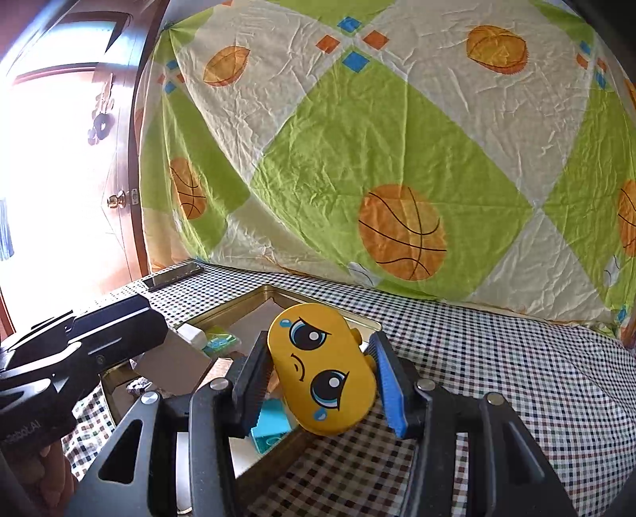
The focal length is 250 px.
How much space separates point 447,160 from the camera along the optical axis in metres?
0.315

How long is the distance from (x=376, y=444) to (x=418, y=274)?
0.953 feet

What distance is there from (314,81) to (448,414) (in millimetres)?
481

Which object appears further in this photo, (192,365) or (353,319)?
(353,319)

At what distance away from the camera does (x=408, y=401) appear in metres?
0.069

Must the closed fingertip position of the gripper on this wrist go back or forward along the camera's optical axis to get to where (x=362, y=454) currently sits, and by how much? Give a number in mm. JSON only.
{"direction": "forward", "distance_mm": 41}

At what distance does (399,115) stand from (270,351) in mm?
388

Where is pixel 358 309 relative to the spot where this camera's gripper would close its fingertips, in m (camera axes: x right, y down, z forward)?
(0.063, 0.024, 0.282)

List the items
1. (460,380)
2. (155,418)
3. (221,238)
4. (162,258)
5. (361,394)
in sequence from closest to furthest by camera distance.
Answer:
(155,418)
(361,394)
(460,380)
(221,238)
(162,258)

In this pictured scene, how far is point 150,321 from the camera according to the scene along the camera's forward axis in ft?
0.298

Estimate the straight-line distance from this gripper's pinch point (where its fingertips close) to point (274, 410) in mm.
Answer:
101

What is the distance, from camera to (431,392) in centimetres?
7.0

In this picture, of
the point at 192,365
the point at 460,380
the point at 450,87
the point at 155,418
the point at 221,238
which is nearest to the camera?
the point at 155,418

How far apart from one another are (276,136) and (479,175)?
36.2 centimetres

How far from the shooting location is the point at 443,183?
33.0 centimetres

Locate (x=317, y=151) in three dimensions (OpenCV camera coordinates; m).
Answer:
(-0.007, -0.212, 0.387)

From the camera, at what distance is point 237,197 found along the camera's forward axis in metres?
0.503

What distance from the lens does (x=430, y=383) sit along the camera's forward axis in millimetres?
75

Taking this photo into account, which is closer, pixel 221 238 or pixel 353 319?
pixel 353 319

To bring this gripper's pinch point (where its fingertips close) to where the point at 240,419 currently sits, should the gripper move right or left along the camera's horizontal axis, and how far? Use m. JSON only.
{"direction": "left", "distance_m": 0.027}

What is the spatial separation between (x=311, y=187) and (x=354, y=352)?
0.367 m

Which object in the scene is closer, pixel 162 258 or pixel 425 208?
pixel 425 208

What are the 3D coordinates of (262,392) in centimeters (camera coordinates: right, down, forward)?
(-2.4, 4.8, 9.0)

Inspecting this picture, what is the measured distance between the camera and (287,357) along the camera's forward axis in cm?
10.0

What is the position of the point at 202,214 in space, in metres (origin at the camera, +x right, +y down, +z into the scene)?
(-0.294, -0.145, 0.542)

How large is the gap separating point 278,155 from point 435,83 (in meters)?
0.313

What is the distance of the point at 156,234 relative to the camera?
62.6cm
